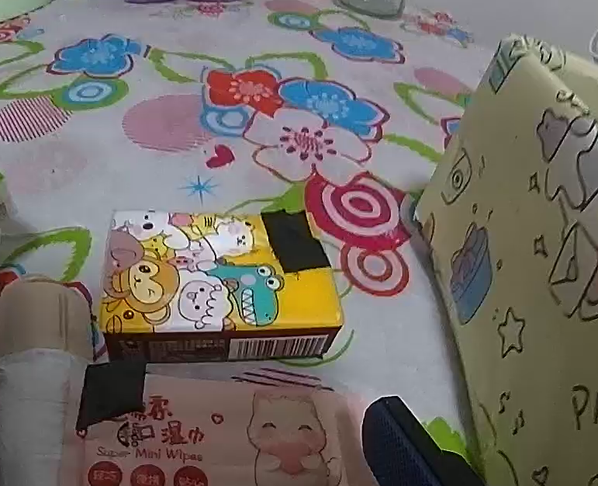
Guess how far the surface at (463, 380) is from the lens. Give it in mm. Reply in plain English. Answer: The z-distance from the camera to the surface at (463, 380) is 165mm.
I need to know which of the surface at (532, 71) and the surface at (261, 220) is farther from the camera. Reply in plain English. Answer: Between the surface at (532, 71) and the surface at (261, 220), the greater distance from the camera belongs to the surface at (261, 220).
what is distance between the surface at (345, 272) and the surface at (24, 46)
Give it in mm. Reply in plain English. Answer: Straight-line distance, the surface at (345, 272) to the surface at (24, 46): 326mm.
